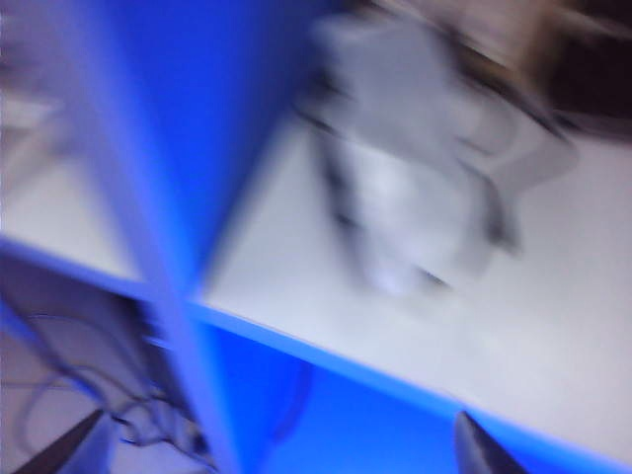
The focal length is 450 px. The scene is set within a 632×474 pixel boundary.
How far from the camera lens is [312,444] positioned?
2.942ft

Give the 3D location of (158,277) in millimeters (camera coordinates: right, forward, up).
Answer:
(-104, 281, -25)

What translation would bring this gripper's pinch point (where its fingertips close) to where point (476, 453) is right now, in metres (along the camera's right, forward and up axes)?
(0.036, -0.015, 0.000)

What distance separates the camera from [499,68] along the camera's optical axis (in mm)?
458

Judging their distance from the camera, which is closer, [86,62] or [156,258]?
[86,62]

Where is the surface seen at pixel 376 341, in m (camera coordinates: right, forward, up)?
(0.034, 0.288, -0.066)

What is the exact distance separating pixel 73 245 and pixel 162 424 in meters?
0.697

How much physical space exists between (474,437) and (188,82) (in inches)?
8.18

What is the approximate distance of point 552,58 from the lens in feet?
1.494

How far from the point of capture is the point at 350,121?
360 millimetres

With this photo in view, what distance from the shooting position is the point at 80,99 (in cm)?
18.9

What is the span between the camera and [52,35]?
169 mm

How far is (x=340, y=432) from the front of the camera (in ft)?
3.001

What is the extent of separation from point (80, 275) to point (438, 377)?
0.257 metres

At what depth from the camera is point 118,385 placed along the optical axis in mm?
930

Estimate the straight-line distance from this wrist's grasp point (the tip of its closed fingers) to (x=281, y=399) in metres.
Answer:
0.863

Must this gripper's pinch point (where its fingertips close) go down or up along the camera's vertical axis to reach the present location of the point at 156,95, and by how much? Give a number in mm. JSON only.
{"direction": "up", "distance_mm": 102}

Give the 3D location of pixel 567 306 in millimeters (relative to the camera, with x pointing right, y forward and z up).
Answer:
(171, 317, -48)

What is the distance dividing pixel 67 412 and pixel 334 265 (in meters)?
0.862

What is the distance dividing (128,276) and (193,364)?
111 mm

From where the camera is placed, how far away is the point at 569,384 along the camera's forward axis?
0.282 metres

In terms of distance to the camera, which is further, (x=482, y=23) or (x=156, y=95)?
(x=482, y=23)

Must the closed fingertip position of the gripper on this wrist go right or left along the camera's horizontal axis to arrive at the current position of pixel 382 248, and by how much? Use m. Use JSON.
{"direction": "right", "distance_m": 0.047}

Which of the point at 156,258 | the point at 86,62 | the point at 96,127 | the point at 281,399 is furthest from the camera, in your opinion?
the point at 281,399

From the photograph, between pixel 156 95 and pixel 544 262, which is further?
pixel 544 262

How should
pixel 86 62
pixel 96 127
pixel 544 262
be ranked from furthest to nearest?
pixel 544 262, pixel 96 127, pixel 86 62

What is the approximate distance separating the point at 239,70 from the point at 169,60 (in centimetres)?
8.3
